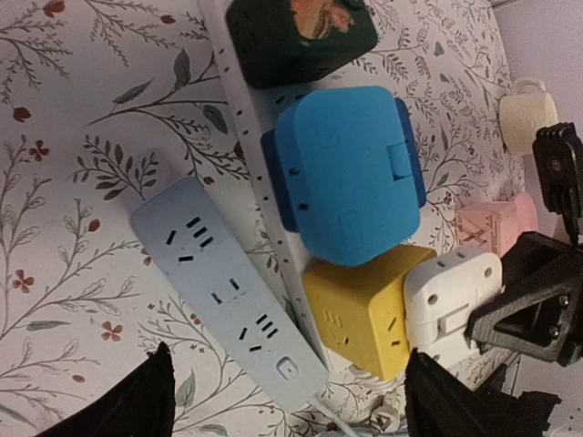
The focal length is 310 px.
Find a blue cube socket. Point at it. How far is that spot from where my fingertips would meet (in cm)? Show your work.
Where the fingertips would meet: pixel (290, 371), depth ≈ 9.4 cm
Blue cube socket: pixel (341, 172), depth ≈ 11.9 cm
Forward = object depth − fingertip depth = 11.9 − 9.4 = 2.5 cm
Right of the fingertips ≈ 2.0 cm
Down from the fingertips ≈ -6.8 cm
Total distance = √(forward² + right² + down²) = √(2.5² + 2.0² + (-6.8)²) = 7.5 cm
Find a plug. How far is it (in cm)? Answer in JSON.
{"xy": [180, 228], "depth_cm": 15.3}
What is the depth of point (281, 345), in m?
0.182
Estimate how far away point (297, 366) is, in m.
0.187
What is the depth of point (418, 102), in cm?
28.9
